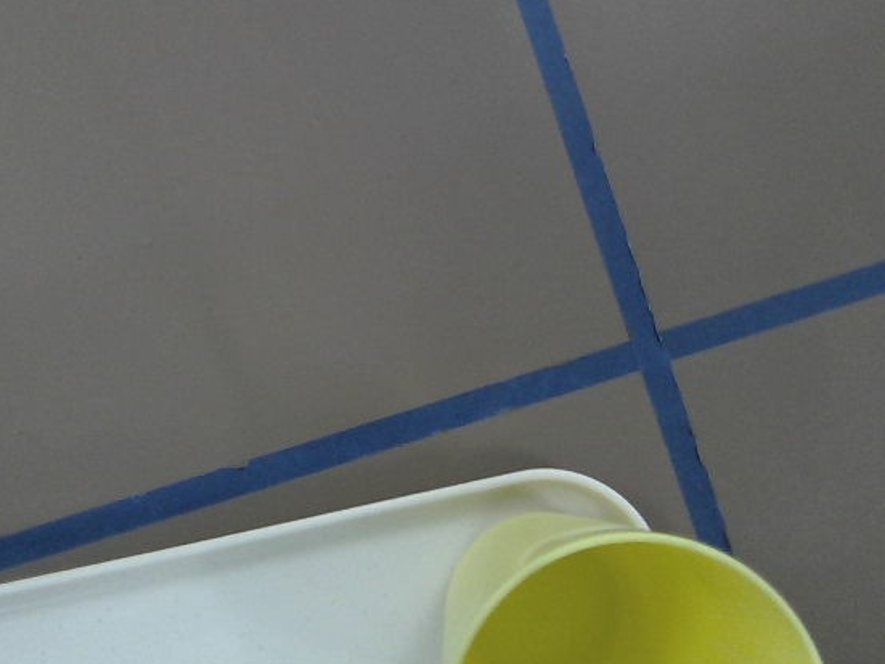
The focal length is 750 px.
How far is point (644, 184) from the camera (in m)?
0.23
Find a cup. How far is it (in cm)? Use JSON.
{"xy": [569, 606], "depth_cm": 21.1}
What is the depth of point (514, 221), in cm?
22.4
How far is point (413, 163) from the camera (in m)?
0.23
